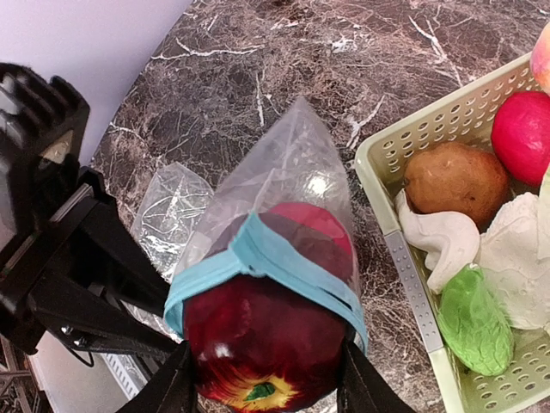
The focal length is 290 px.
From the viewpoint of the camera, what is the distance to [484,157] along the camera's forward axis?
0.570 ft

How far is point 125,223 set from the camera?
1.430 ft

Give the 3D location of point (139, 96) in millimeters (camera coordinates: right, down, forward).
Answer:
(-244, -211, 503)

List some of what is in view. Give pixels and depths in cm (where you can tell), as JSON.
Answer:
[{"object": "red fruit", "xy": [524, 133]}, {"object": "pale green basket", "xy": [412, 284], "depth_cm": 15.7}, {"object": "clear bag", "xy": [288, 163]}, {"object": "brown potato", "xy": [455, 176], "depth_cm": 17.7}, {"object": "dark red apple", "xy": [258, 335], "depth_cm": 7.4}, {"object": "blue zipper strip", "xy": [284, 262], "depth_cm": 9.1}]

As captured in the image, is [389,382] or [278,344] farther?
[389,382]

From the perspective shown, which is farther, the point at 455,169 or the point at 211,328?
the point at 455,169

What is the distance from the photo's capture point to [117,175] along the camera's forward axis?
0.477 metres

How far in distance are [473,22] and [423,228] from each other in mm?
270

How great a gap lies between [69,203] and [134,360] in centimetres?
34.0

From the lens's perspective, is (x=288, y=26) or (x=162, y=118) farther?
(x=162, y=118)

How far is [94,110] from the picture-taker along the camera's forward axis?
20.69 inches

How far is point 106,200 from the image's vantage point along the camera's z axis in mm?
148

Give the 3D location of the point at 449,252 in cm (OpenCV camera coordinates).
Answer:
(10.5, 2.6, 14.6)

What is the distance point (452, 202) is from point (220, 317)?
179 millimetres

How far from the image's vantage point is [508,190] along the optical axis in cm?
17.5

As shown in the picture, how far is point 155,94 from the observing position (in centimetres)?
47.5

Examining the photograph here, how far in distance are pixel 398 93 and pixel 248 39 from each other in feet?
0.799

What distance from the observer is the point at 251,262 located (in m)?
0.086
